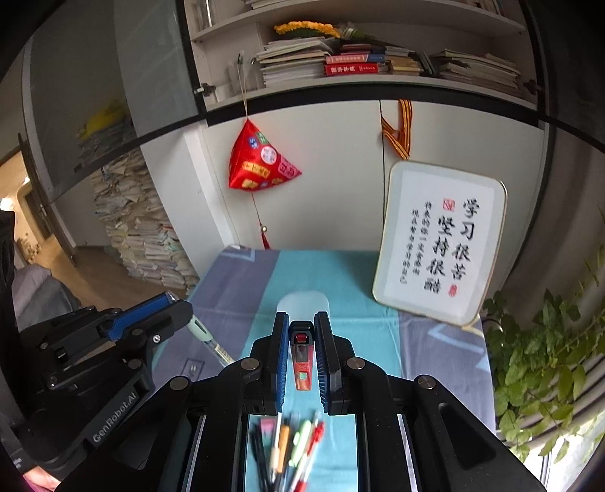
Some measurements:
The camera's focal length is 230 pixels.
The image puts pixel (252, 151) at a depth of 517 mm.
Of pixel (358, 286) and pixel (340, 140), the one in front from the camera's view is pixel (358, 286).
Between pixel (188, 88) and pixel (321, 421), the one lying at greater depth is pixel (188, 88).
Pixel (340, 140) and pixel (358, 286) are 372 mm apart.
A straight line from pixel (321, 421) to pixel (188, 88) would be 843 mm long.
